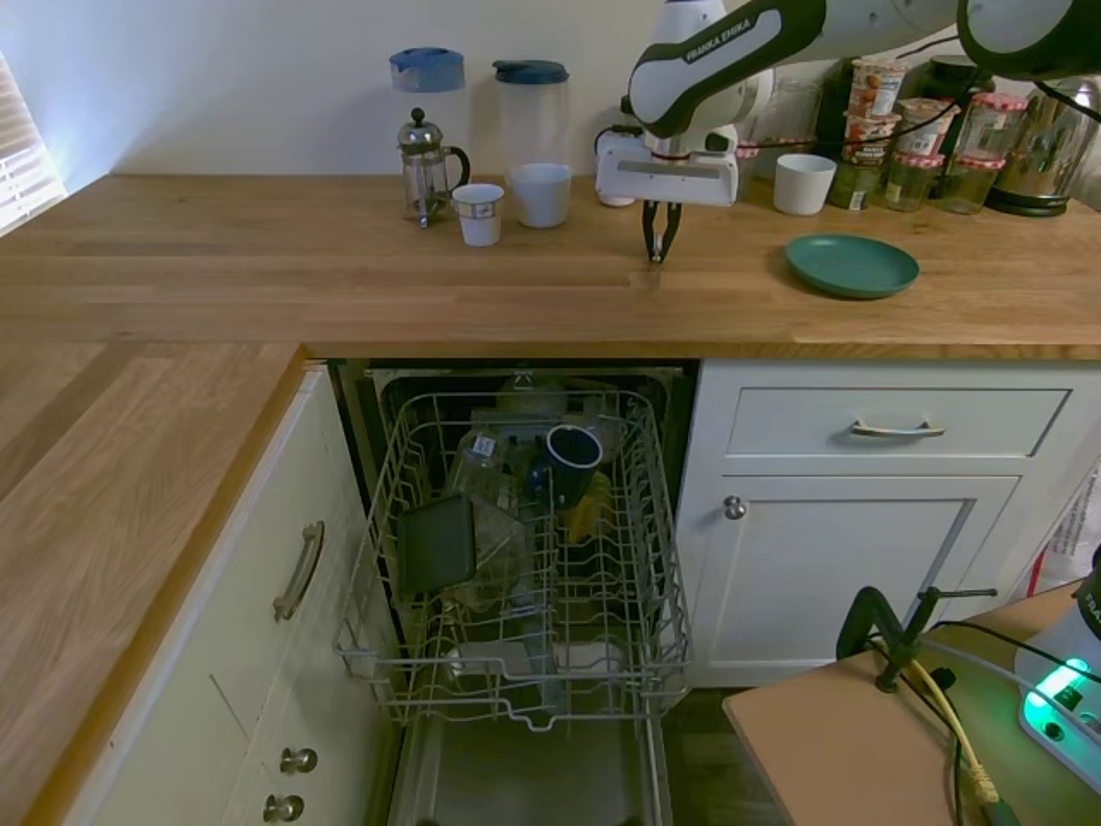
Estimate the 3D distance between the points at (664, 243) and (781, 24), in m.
0.414
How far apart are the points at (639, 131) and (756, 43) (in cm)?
29.7
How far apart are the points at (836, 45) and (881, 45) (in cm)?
3.9
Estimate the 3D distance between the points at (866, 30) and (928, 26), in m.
0.049
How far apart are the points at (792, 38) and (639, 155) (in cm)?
33.3
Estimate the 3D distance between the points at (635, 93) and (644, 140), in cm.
15.1
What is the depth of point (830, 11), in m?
0.603
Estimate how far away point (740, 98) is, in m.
0.784
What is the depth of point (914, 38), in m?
0.608
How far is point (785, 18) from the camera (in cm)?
61.9
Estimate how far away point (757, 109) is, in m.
0.811
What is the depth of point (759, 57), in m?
0.652
